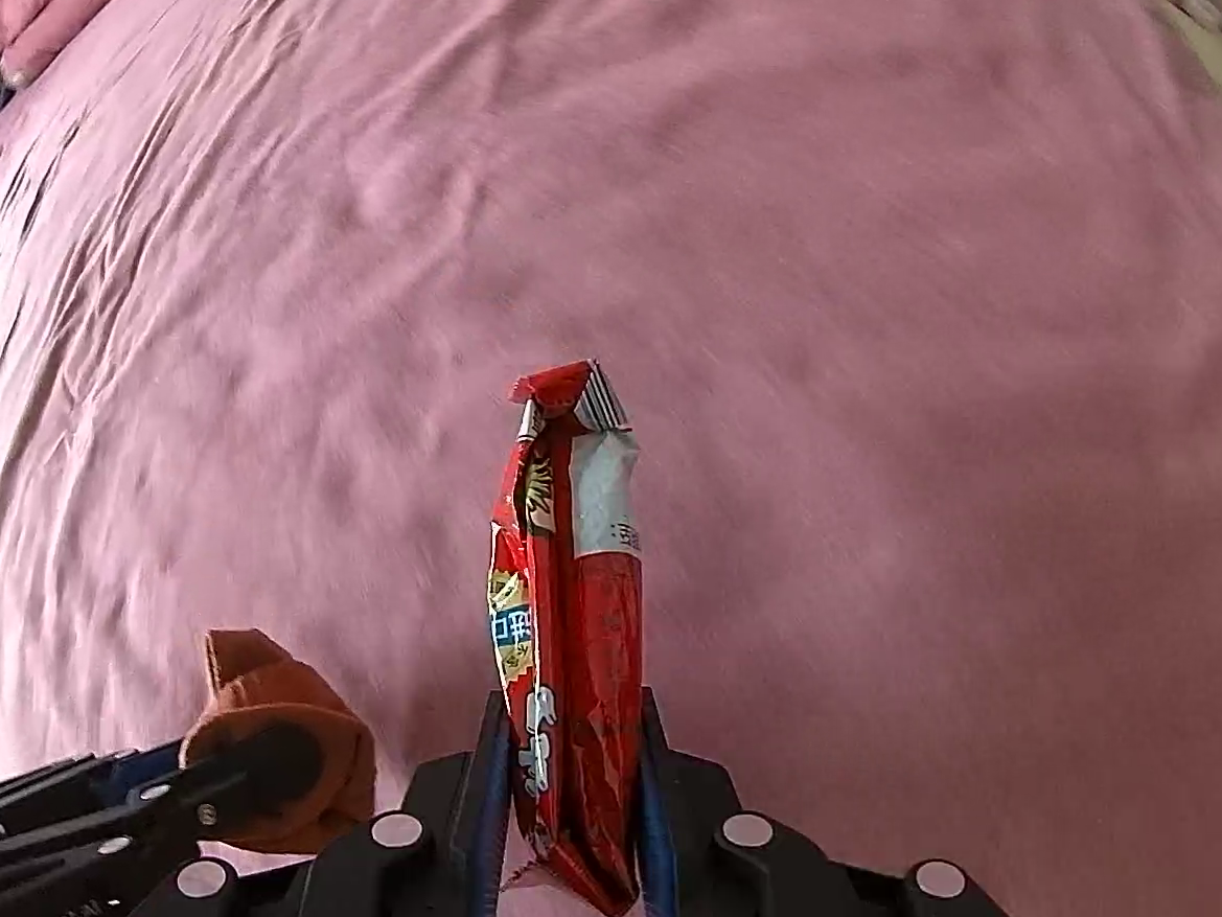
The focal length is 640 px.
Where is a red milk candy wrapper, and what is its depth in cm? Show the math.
Pixel: (570, 643)
Edge pixels: (492, 640), (642, 639)
Size in pixels = √((642 - 492)² + (640 - 639)²) = 150 px
Physical size ≈ 2.6 cm
Depth = focal length · physical size / size in pixels = 640 · 2.6 / 150 = 11.1 cm
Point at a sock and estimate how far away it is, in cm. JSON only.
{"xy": [274, 714], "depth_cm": 14.1}
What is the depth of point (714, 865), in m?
0.074
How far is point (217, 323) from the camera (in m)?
0.273
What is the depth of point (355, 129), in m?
0.253
